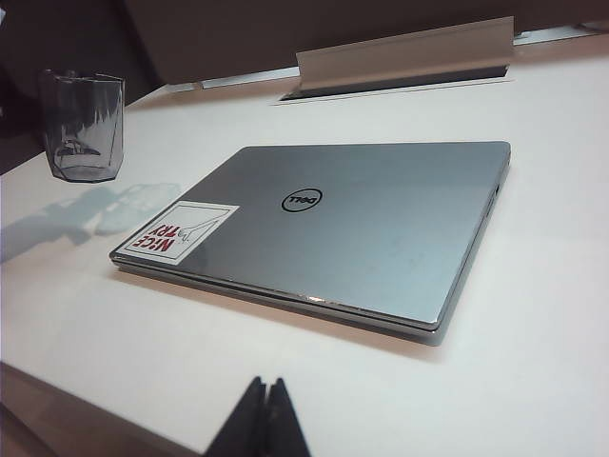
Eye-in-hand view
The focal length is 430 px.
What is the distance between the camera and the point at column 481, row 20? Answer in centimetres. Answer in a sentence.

The point at column 481, row 20 appears at a camera distance of 65.7 centimetres.

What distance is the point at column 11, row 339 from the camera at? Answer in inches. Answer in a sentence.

The point at column 11, row 339 is at a depth of 15.1 inches.

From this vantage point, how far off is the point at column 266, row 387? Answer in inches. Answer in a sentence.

In camera coordinates, the point at column 266, row 387 has a depth of 10.5 inches.

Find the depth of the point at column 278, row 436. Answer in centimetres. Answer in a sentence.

From where the picture was taken, the point at column 278, row 436 is about 8.1 centimetres away.

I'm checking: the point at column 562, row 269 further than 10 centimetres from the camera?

yep

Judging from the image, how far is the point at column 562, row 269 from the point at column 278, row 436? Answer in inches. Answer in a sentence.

A straight line from the point at column 562, row 269 to the point at column 278, row 436 would be 10.3 inches long.

